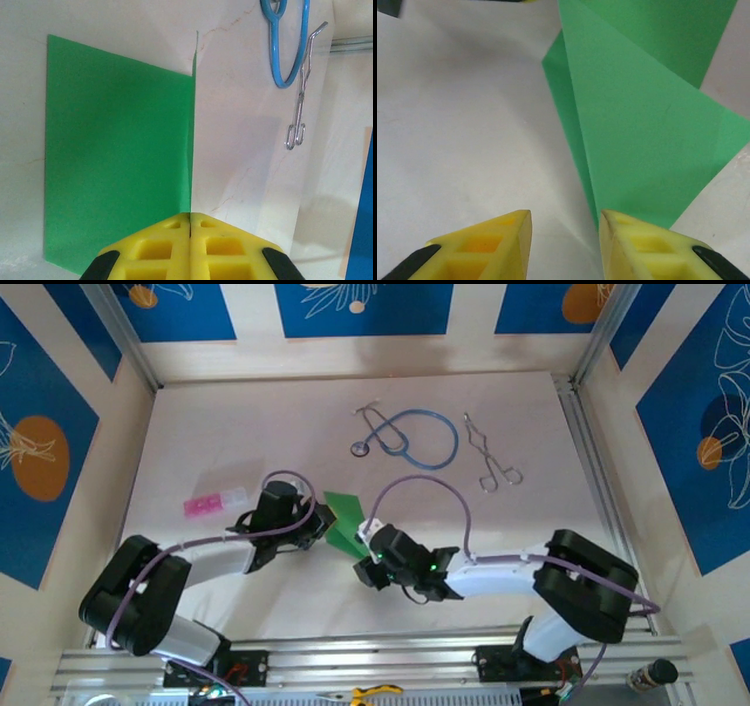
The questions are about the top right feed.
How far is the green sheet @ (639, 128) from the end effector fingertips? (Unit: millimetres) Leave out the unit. 72
